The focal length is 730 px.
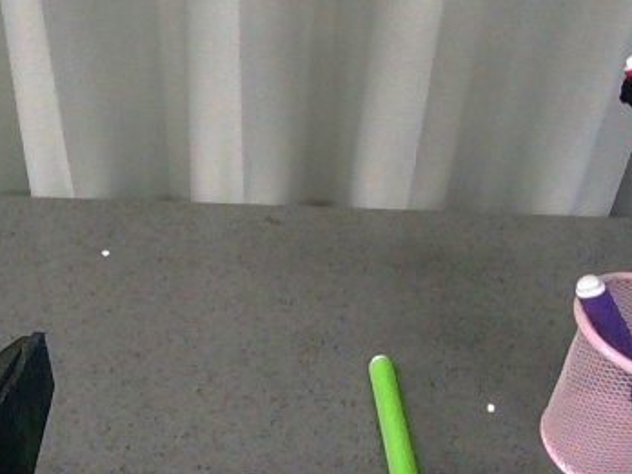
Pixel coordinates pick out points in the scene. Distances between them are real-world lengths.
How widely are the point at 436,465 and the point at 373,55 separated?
0.327 meters

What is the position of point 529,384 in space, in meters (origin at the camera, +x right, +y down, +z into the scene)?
(0.139, 0.096, 0.488)

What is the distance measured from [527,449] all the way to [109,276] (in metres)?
0.315

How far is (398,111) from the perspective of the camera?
1.984 ft

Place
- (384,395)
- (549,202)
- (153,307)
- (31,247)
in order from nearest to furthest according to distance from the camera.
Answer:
(384,395) < (153,307) < (31,247) < (549,202)

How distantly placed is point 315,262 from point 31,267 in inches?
8.71

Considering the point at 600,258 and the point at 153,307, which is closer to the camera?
the point at 153,307

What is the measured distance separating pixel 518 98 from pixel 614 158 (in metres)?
0.099

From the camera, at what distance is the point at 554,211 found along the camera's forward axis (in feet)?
2.240

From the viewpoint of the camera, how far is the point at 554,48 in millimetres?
619

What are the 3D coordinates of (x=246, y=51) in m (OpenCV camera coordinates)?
(-0.054, -0.144, 0.556)

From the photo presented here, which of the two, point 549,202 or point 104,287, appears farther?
point 549,202

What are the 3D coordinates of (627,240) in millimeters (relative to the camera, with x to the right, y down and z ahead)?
(273, 3, 653)

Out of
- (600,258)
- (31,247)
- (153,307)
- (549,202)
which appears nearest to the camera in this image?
(153,307)

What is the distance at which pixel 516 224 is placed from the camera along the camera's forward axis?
0.660 m

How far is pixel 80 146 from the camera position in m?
0.605

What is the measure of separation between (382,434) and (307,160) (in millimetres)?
292

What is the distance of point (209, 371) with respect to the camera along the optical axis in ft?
1.547

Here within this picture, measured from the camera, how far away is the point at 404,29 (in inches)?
22.13

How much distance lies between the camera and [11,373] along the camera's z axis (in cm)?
8.6

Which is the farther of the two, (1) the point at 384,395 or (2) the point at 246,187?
(2) the point at 246,187

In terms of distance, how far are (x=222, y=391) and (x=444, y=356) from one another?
153 millimetres

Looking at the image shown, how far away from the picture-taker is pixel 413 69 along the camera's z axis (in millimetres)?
580
